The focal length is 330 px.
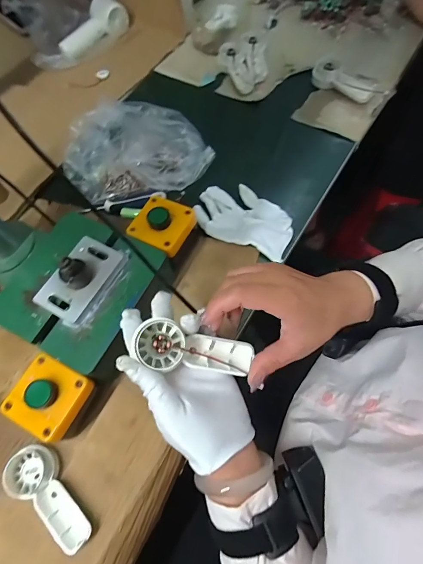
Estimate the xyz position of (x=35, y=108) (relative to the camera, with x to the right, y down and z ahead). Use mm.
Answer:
(-329, -324, 616)

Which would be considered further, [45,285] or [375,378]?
[45,285]

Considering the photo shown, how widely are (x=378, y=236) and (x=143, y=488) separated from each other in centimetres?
97.0

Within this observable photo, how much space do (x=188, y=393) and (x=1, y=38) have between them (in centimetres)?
89.8

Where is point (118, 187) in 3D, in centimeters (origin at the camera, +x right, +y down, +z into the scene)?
(-14.1, -14.3, 49.7)

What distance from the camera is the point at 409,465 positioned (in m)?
0.216

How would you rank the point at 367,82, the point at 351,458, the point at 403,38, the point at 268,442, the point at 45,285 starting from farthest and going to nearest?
the point at 403,38 > the point at 367,82 > the point at 268,442 > the point at 45,285 > the point at 351,458

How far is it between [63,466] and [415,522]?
326 millimetres

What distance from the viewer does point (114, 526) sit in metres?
0.337

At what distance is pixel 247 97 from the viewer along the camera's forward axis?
568 millimetres

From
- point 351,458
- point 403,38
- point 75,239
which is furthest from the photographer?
point 403,38

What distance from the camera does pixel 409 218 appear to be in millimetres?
955

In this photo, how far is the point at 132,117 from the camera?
1.713 ft

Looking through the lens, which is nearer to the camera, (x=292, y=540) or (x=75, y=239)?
(x=292, y=540)

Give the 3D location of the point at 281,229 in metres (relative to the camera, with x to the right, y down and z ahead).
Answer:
(0.095, -0.071, 0.446)

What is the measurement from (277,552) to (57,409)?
23.4 centimetres

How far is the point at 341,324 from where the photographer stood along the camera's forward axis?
1.003ft

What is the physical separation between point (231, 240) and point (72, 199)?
25.6 centimetres

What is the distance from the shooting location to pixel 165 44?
2.274 ft

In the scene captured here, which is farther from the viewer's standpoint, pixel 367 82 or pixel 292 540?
pixel 367 82

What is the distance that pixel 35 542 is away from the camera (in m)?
0.331

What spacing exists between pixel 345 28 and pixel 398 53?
0.107 meters

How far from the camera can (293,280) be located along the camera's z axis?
0.282 m
